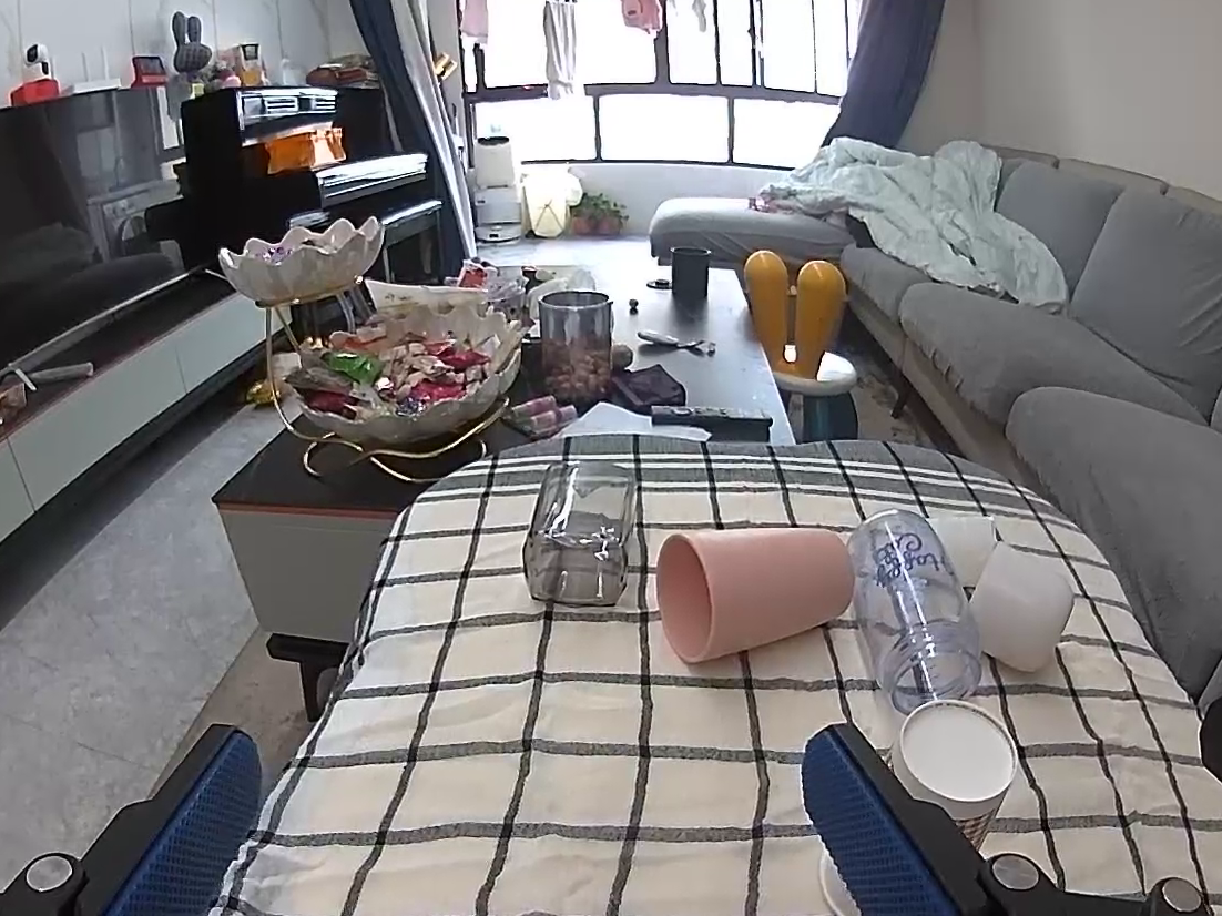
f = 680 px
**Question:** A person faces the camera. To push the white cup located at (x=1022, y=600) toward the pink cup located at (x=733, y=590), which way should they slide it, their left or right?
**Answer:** right

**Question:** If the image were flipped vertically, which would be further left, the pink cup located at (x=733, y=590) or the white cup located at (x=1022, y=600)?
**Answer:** the pink cup

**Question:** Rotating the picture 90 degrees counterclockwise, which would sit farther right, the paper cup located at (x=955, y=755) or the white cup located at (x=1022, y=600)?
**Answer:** the paper cup

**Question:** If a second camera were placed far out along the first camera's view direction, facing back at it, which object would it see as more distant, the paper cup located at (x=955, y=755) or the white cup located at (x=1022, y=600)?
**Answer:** the paper cup

